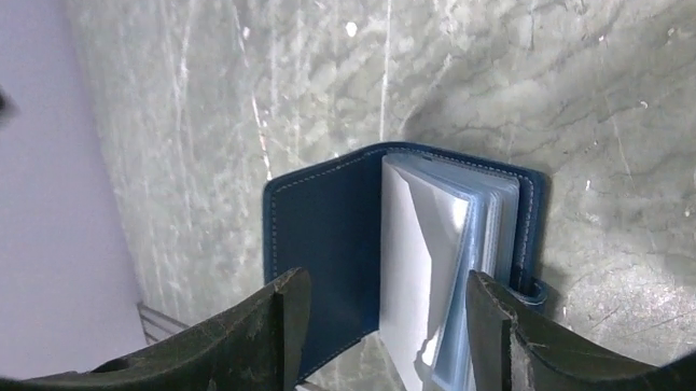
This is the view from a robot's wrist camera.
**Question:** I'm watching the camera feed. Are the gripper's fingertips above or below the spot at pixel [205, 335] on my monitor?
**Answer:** above

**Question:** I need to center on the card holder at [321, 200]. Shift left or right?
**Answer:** left

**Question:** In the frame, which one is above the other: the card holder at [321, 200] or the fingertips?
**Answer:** the card holder at [321, 200]

